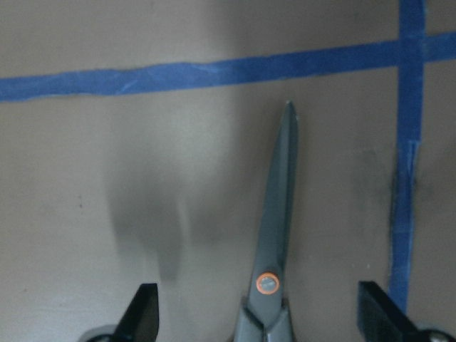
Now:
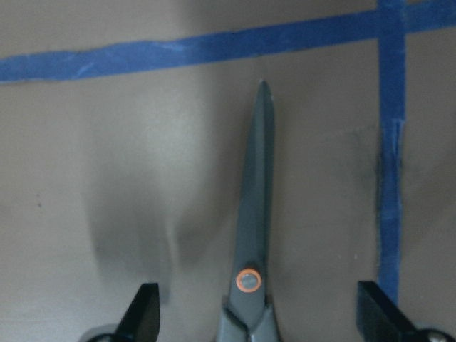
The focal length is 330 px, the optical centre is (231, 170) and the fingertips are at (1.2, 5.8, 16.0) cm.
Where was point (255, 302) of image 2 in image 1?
[272, 303]
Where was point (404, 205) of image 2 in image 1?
[416, 221]
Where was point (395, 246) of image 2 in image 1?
[406, 258]
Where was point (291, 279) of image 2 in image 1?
[306, 283]
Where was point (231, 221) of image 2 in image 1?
[254, 229]
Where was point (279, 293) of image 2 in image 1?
[295, 296]
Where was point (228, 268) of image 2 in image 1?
[248, 271]
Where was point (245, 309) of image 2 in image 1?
[263, 310]
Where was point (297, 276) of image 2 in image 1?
[312, 280]
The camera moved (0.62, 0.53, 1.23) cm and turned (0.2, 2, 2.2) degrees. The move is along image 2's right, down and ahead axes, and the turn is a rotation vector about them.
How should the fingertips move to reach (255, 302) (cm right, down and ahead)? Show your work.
In image 1: (272, 303)
Lens distortion: small, but there's too little parallax to triangulate reliably
Depth ≈ 14.8 cm
Right of the camera = (x − centre x) × depth ÷ focal length = (255 − 231) × 14.8 ÷ 330 = 1.1 cm
Down from the camera = (y − centre y) × depth ÷ focal length = (302 − 170) × 14.8 ÷ 330 = 5.9 cm
From the fingertips = (right, down, depth) − fingertips = (1.1, 5.9, 14.8) − (1.2, 5.8, 16.0) = (-0.1, 0.1, -1.2) cm
Between the fingers? yes
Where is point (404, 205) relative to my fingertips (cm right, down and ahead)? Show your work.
In image 1: (416, 221)
Lens distortion: small
With the camera's turn undone = (416, 221) rotated by (-0.2, -2, -2.2) degrees = (403, 214)
Disparity in y = 214 − 205 = 9 px, too small to triangulate
Depth ≈ 14.2 cm
Right of the camera = (x − centre x) × depth ÷ focal length = (404 − 231) × 14.2 ÷ 330 = 7.4 cm
Down from the camera = (y − centre y) × depth ÷ focal length = (205 − 170) × 14.2 ÷ 330 = 1.5 cm
From the fingertips = (right, down, depth) − fingertips = (7.4, 1.5, 14.2) − (1.2, 5.8, 16.0) = (6.2, -4.3, -1.8) cm
Between the fingers? no
